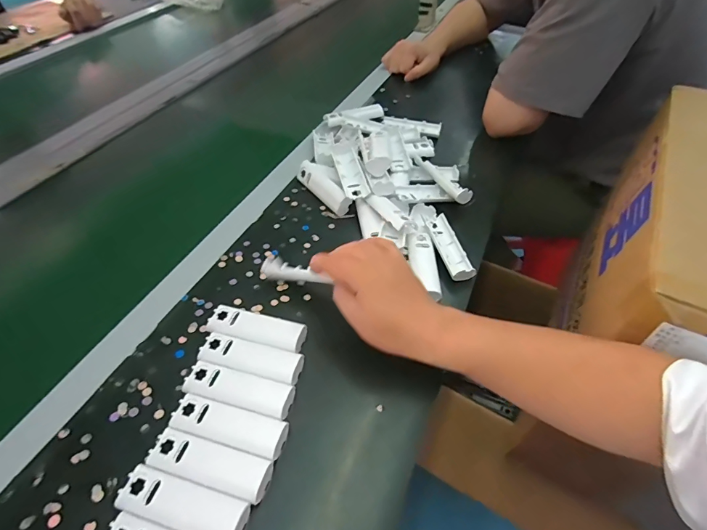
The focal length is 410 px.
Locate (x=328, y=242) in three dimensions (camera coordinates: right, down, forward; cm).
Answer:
(-3.4, -3.1, 54.2)

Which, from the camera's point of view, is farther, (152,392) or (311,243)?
(311,243)

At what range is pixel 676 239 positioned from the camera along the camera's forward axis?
0.391 m

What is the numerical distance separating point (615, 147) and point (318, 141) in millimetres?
570

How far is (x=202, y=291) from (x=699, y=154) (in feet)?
2.085

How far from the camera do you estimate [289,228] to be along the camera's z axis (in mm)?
551

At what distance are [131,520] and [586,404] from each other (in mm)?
375

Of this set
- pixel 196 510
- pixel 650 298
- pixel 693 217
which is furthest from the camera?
pixel 693 217

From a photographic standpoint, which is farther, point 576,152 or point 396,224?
point 576,152

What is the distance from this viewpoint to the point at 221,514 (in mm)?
313

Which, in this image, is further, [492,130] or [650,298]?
[492,130]

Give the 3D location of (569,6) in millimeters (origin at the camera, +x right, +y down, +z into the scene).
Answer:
(313, -375, 587)

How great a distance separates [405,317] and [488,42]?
1033 mm

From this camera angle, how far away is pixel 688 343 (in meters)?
0.357

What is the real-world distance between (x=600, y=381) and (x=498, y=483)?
456mm

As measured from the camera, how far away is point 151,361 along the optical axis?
1.358 feet

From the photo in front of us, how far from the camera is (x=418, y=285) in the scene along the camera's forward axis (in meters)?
0.403

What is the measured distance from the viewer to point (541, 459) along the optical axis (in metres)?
0.643

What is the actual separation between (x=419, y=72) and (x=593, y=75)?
13.79 inches

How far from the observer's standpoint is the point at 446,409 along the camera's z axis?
70.3cm

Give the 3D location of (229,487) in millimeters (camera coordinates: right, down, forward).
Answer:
(-100, 179, 326)

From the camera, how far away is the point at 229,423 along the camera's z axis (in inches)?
14.24

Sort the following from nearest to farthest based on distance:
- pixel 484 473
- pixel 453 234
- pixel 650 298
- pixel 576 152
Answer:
1. pixel 650 298
2. pixel 453 234
3. pixel 484 473
4. pixel 576 152
